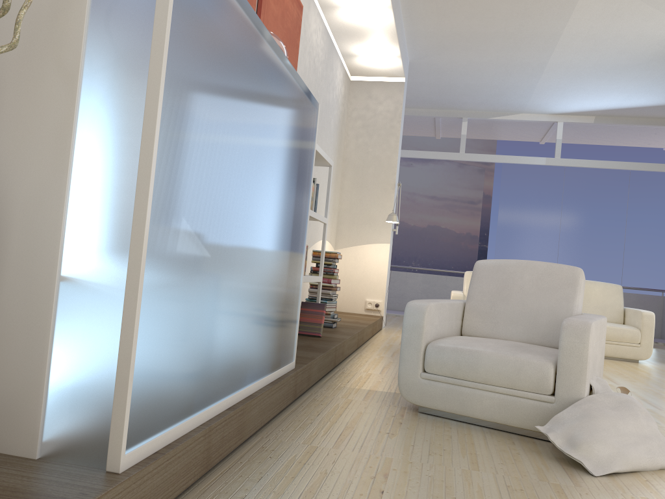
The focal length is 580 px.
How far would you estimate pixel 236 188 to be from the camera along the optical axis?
1.96 meters

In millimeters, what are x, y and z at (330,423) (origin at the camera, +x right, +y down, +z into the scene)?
(-10, 788, 2614)

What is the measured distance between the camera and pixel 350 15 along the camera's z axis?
577 cm

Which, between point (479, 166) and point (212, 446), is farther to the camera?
point (479, 166)

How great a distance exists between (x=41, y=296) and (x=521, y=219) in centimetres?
902

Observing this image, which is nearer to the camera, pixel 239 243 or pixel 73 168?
pixel 73 168

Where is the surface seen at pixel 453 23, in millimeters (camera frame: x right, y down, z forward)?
(1367, -2547, 6499)

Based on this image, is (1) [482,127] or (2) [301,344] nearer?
(2) [301,344]

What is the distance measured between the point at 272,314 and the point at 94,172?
123 centimetres

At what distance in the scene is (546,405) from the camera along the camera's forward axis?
265 cm

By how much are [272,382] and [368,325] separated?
3344mm

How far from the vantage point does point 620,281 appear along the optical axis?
30.3 ft

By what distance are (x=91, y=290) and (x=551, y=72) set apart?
7.59 m

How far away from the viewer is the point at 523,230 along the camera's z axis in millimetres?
9548

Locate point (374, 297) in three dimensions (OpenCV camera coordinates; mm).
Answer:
(534, 617, 7342)

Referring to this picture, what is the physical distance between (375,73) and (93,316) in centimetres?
651

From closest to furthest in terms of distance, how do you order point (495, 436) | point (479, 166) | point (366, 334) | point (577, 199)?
point (495, 436)
point (366, 334)
point (577, 199)
point (479, 166)

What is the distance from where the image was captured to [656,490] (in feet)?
6.95

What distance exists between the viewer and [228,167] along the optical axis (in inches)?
74.1

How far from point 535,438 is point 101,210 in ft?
7.25

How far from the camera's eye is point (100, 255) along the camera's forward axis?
1.42 m

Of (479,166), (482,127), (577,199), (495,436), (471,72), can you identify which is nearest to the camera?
(495,436)

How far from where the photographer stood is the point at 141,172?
4.59 ft
